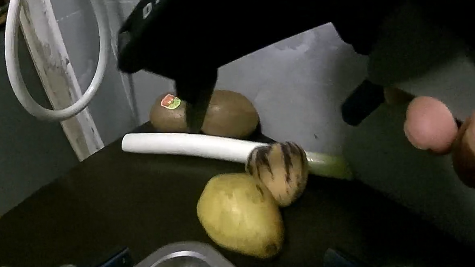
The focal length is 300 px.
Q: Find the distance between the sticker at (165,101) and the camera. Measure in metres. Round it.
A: 0.32m
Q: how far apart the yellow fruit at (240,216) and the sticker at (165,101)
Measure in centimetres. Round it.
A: 18cm
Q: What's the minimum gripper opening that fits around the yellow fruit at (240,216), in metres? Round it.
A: 0.06m
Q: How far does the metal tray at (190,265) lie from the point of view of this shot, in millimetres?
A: 213mm
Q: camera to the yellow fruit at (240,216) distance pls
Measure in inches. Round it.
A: 8in
